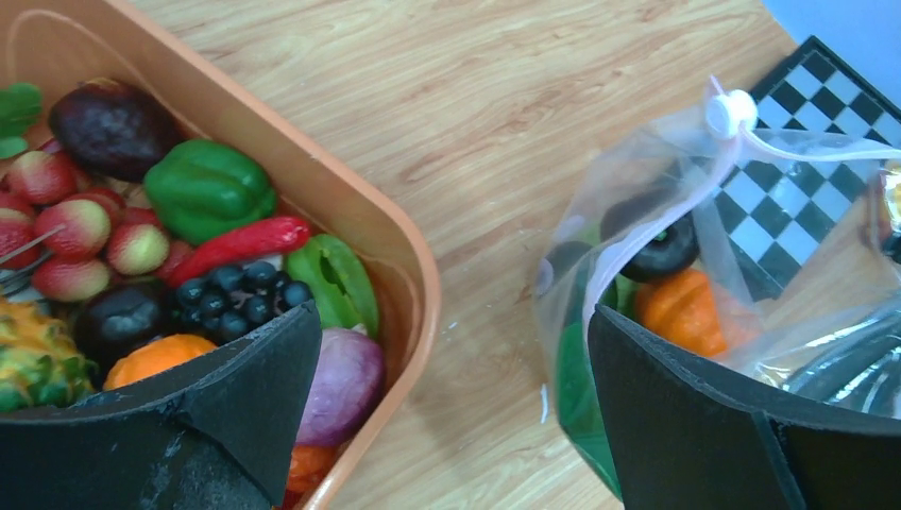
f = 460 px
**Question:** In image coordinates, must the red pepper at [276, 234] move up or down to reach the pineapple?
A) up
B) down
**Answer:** B) down

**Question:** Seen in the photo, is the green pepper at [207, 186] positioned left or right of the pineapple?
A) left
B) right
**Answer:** B) right

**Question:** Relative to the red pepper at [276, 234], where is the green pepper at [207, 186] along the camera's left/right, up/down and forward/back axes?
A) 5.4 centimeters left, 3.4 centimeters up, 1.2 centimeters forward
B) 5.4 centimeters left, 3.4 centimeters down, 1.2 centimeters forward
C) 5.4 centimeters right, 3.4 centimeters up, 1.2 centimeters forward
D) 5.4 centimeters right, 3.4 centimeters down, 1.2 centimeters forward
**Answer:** A) 5.4 centimeters left, 3.4 centimeters up, 1.2 centimeters forward

